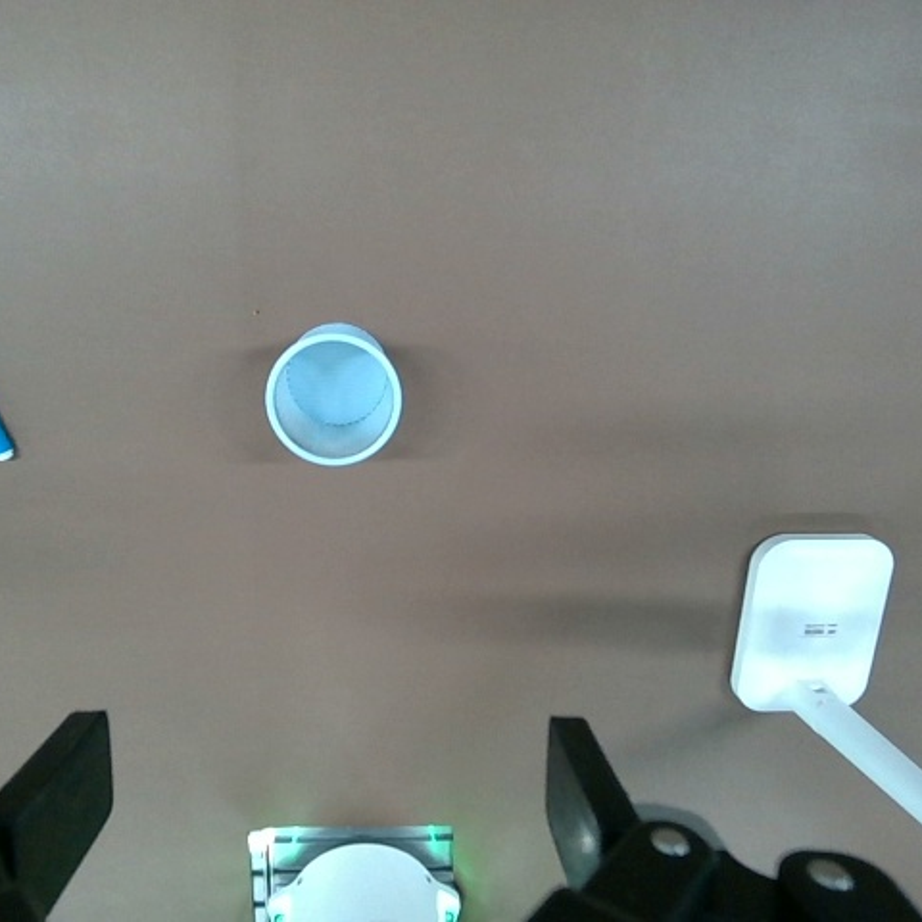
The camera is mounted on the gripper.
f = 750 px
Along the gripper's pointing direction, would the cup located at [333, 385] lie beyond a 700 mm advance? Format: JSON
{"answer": false}
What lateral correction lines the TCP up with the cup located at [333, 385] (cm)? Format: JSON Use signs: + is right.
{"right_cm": -2.6}
